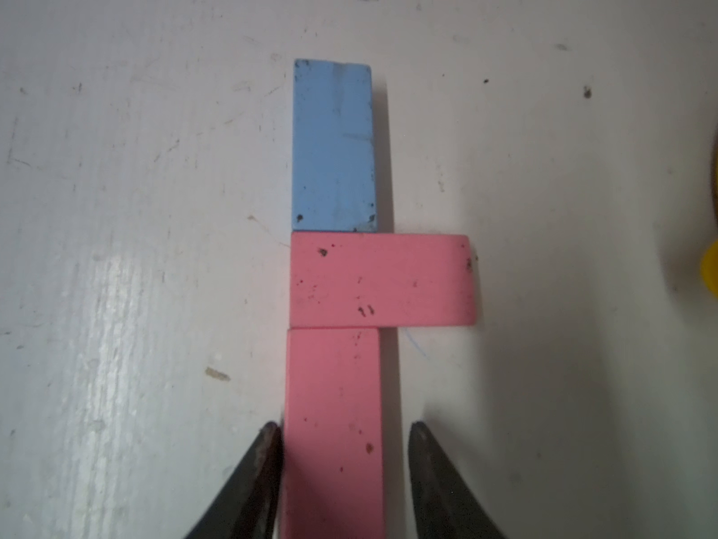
Prompt: Which way is the crosswise pink block at pixel 380,280 from the gripper, left or right?
Response: Right

Prompt: how do i move the hand so it points straight at the light blue block at pixel 332,145, left/right and up/down
Response: Left 0.6 cm; up 7.6 cm

Prompt: From the tips of the fingers, how far forward along the approach axis is the light blue block at pixel 332,145?
Response: Around 4.4 cm

Prompt: From the fingertips, how far forward (along the gripper axis) is the crosswise pink block at pixel 380,280?
Response: Around 2.0 cm

